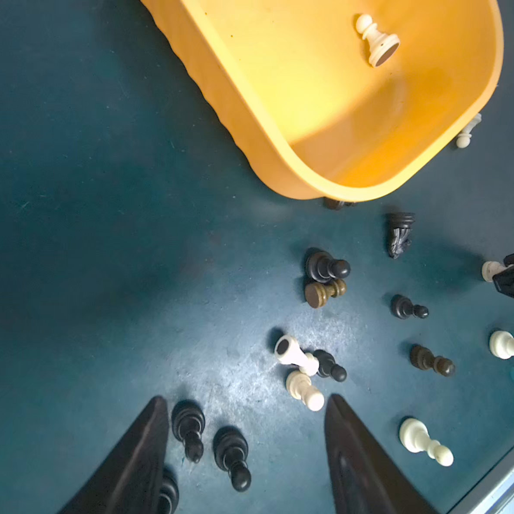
Q1. If the wrist camera were rolled a half turn about its viewing axis before the shot, which side of the black pawn at <328, 367> would the dark pawn at <229, 442> appear on, right or left?
Options: right | left
A1. right

Q2. If this photo were flipped vertically, top to bottom, would the black pawn at <328, 367> be on the right or left side of the dark pawn at <229, 442>?
Options: right | left
A2. right

